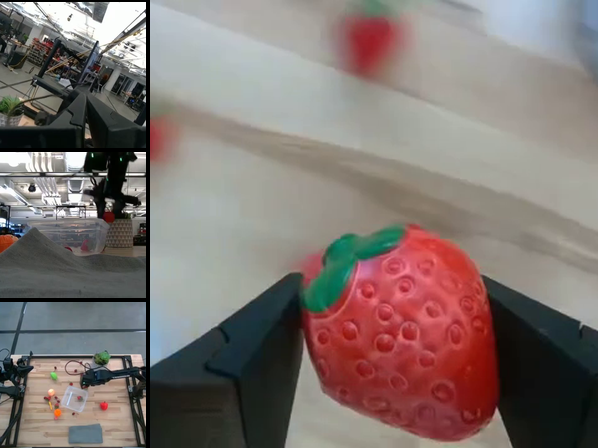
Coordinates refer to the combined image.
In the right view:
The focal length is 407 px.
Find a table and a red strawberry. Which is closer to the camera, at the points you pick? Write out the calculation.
Table: at (212, 212), depth ≈ 20.9 cm
Red strawberry: at (400, 329), depth ≈ 7.7 cm
Depths: 7.7 < 20.9
Closer: red strawberry
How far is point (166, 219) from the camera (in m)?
0.209
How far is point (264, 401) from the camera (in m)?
0.068
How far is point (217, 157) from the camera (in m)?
0.210
